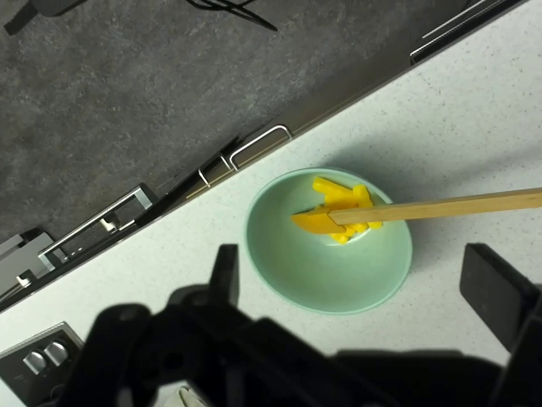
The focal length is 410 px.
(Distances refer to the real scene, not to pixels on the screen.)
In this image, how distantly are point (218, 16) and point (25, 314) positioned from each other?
3.120 ft

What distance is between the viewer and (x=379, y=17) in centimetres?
112.8

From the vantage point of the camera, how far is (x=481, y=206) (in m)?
0.288

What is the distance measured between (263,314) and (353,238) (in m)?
0.189

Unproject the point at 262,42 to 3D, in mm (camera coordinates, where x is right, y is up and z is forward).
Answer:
(-26, 478, 1232)

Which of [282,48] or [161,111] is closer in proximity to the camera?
[282,48]

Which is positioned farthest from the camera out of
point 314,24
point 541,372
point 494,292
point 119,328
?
point 314,24

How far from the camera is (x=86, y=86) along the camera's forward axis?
4.755 feet

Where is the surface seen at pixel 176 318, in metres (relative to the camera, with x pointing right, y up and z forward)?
(-0.026, -0.031, 0.113)

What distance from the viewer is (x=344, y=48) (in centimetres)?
118.5

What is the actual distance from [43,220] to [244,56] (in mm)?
1150

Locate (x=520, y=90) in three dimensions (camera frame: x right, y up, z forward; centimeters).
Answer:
(23.4, 10.6, 39.0)

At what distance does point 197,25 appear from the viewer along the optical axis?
49.61 inches

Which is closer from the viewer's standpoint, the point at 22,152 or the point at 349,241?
the point at 349,241

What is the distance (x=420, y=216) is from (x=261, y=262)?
176 millimetres

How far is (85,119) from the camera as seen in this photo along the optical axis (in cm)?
150.5

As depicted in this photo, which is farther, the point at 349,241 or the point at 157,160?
the point at 157,160

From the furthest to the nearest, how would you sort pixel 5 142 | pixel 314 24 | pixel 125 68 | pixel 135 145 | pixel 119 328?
1. pixel 5 142
2. pixel 135 145
3. pixel 125 68
4. pixel 314 24
5. pixel 119 328

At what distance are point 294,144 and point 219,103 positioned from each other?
0.952m

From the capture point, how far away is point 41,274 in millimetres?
924

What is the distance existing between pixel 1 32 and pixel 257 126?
3.174 ft

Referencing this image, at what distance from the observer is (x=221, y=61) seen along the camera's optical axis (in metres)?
1.287

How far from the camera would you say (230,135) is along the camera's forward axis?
1.390 meters
